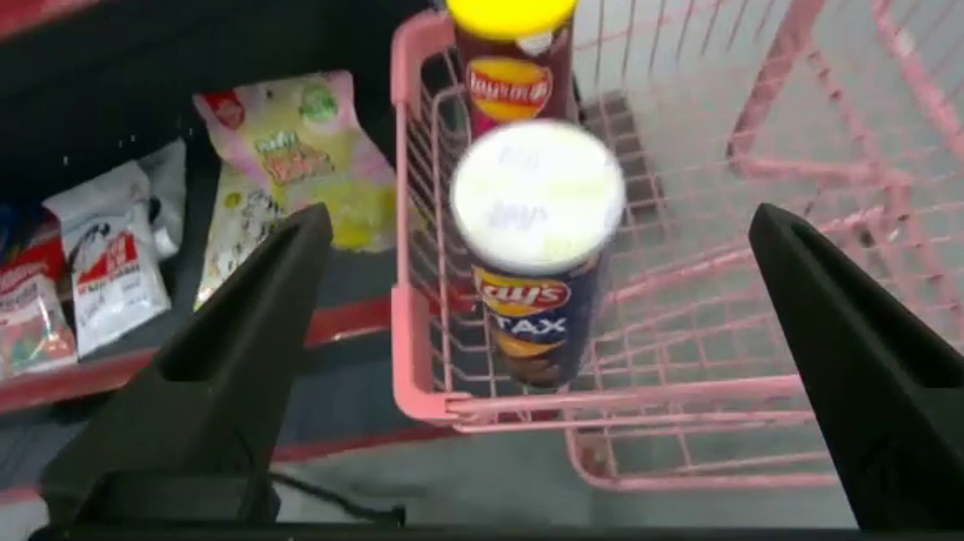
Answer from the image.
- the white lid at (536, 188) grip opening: 2.7 in
